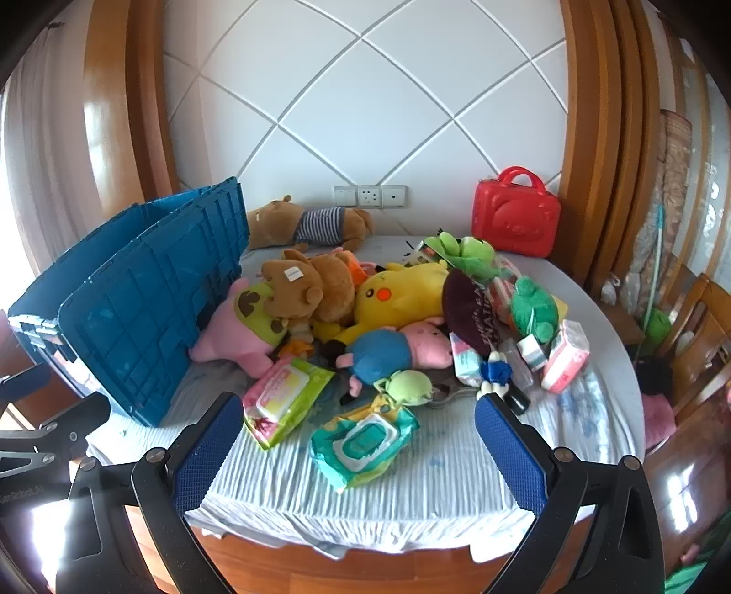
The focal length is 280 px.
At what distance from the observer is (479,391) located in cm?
43.6

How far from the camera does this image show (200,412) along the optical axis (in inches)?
17.19

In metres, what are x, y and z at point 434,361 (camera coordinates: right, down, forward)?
(0.122, 0.081, 0.448)

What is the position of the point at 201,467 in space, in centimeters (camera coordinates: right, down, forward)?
(-5.3, 5.2, 7.2)

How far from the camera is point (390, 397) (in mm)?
425

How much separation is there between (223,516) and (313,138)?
1.084 meters

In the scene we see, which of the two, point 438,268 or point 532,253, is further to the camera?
point 532,253

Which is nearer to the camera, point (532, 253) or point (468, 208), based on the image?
point (532, 253)

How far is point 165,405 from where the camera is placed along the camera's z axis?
1.391 ft

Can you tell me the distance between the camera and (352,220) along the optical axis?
852 millimetres

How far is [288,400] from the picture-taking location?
0.418m

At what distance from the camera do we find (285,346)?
0.528 metres

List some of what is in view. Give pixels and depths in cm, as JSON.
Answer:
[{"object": "yellow Pikachu", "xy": [402, 292], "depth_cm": 50.7}, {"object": "striped-shirt plush", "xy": [310, 223], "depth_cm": 86.2}, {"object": "teal wipes pack", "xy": [361, 445], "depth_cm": 37.9}, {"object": "red case", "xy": [516, 214], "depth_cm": 75.1}, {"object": "blue-and-pink pig", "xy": [393, 351], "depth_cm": 44.8}]

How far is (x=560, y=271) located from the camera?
0.776 metres

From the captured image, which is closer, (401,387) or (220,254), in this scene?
(401,387)

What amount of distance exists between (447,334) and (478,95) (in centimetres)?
81.8

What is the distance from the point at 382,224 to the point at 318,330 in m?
0.597

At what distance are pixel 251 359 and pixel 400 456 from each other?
30.4 cm
